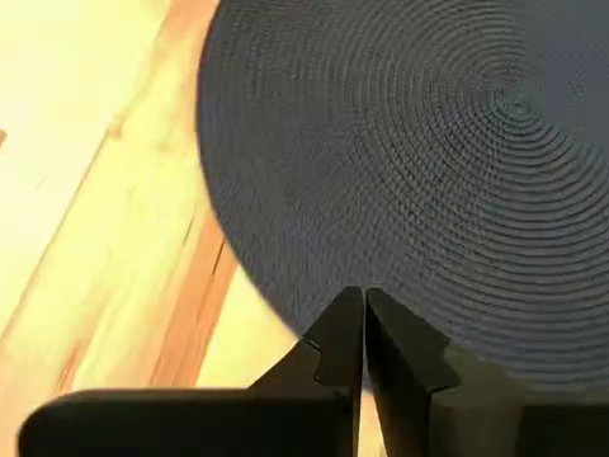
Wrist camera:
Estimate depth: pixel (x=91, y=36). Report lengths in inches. 9.8 in
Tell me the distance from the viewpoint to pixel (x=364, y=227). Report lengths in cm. 22.0 cm
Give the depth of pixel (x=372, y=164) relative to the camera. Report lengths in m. 0.231 m
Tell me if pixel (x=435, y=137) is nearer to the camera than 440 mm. yep
